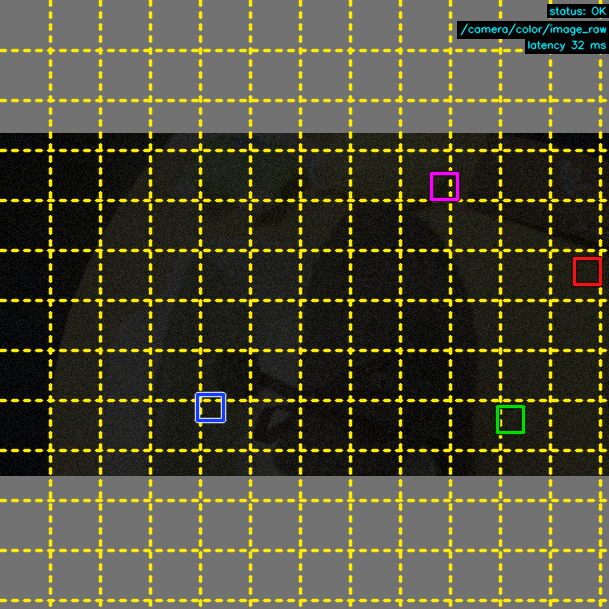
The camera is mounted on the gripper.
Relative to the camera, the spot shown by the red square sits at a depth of 407 millimetres.
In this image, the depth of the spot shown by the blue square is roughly 328 millimetres.
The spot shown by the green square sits 341 millimetres from the camera.
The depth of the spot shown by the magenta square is 498 millimetres.
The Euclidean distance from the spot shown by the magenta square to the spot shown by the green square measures 376 millimetres.
